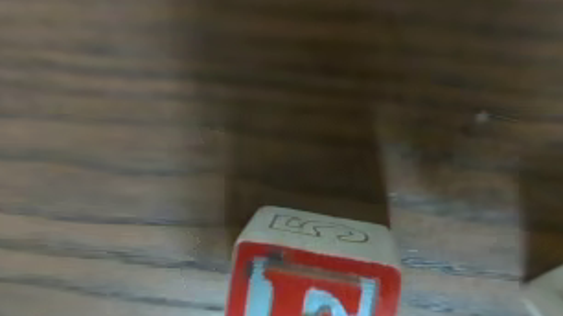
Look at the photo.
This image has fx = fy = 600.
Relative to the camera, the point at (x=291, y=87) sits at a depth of 5.1 inches.
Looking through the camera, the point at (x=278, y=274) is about 4.1 inches away.
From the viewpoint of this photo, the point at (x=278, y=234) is 4.3 inches away.
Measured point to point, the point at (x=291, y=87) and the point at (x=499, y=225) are 2.1 inches apart.
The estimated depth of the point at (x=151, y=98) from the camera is 5.3 inches.
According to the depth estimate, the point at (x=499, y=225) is 5.1 inches from the camera.
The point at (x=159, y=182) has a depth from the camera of 5.4 inches.
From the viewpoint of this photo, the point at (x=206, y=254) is 5.4 inches away.
